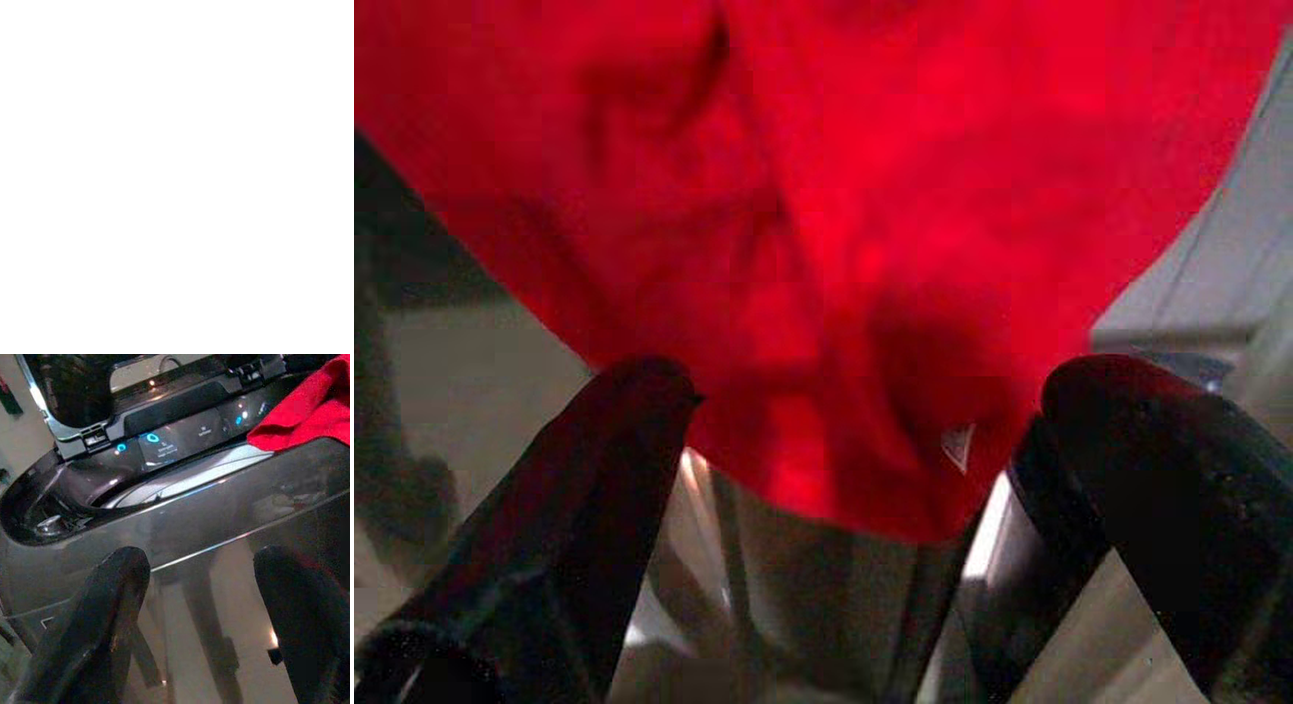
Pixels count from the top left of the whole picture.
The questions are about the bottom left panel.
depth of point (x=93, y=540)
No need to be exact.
0.22 m
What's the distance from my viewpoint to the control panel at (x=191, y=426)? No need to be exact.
0.63 m
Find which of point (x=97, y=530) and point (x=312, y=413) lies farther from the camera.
point (x=312, y=413)
